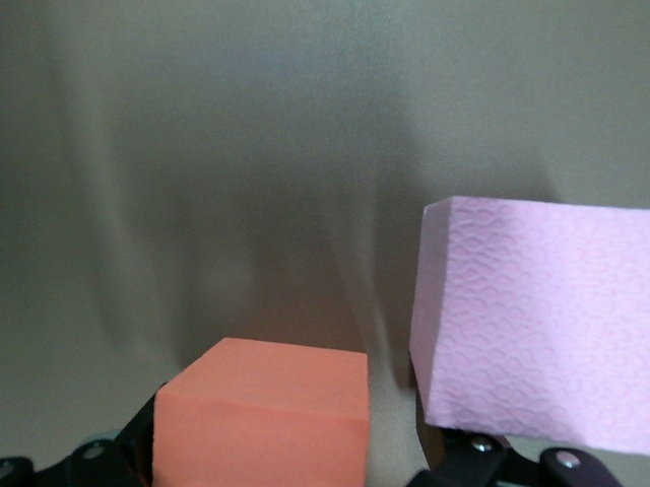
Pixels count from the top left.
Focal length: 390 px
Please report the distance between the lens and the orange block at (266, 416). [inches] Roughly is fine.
4in
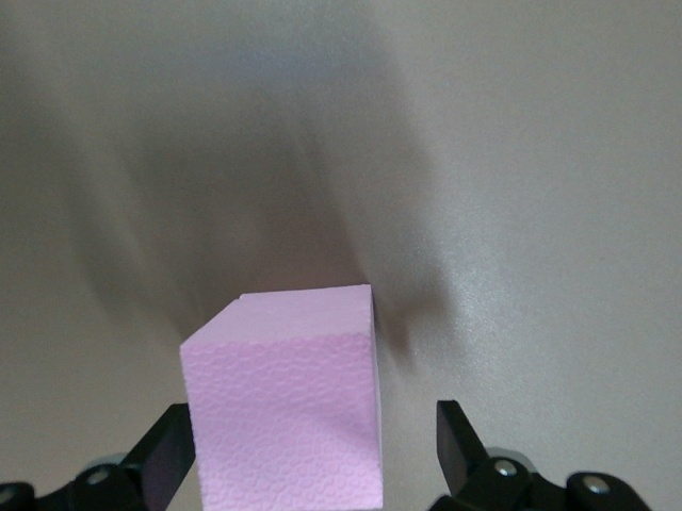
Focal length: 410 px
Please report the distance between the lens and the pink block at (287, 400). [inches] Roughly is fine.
5in
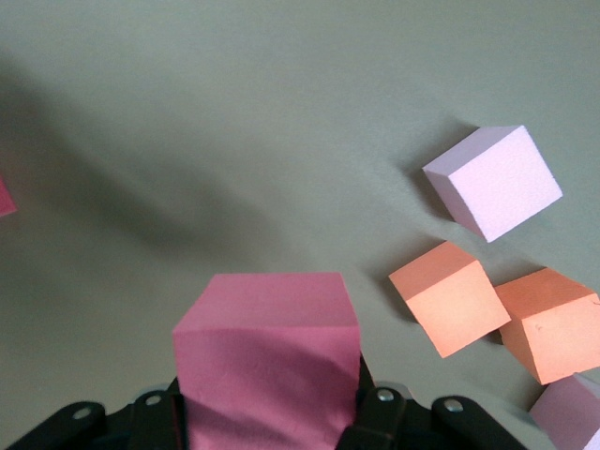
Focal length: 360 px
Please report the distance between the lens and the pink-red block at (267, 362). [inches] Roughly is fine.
4in
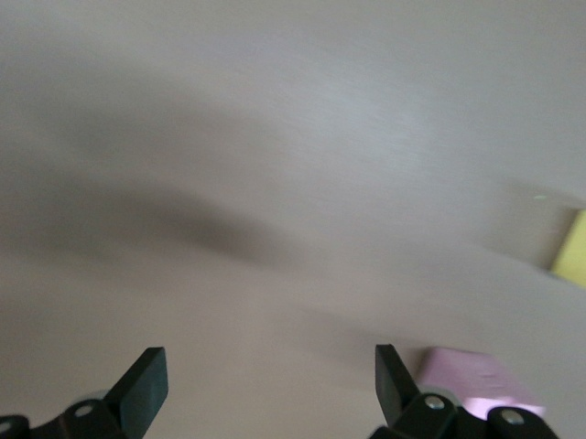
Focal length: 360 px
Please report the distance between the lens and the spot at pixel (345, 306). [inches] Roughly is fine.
11in
